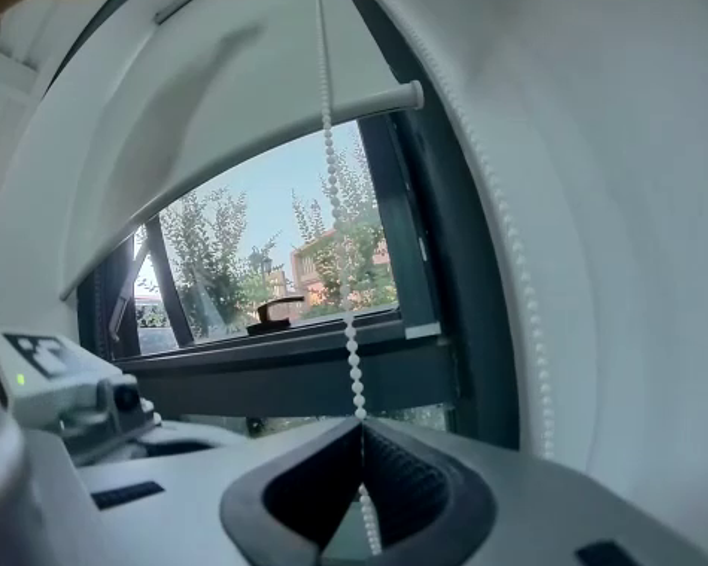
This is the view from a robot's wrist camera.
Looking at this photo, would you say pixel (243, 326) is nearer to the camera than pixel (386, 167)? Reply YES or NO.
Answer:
NO
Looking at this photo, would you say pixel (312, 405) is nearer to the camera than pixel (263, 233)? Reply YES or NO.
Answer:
YES
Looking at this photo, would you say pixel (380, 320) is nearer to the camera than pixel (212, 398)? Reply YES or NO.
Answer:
YES
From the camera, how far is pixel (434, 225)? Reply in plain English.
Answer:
190 mm, roughly.
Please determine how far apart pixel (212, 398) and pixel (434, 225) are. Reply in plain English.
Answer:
approx 343 mm
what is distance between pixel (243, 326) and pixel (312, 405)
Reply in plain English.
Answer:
About 377 mm.
